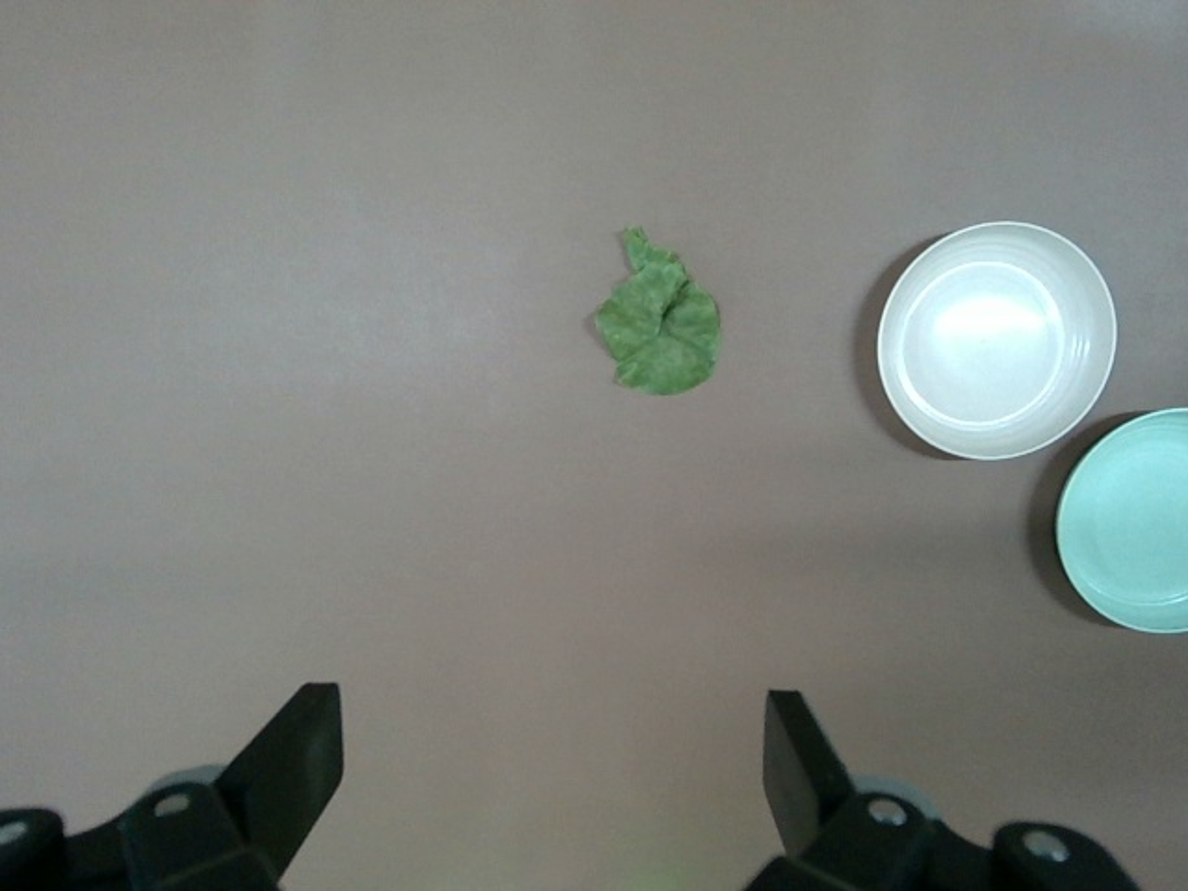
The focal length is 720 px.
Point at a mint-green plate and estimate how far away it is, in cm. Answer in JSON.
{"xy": [1123, 502], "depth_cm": 63.2}
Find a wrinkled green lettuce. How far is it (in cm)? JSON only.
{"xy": [658, 323], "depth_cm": 61.9}
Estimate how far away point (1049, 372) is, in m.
0.62
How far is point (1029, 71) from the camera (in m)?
0.60
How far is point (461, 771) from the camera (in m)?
0.68
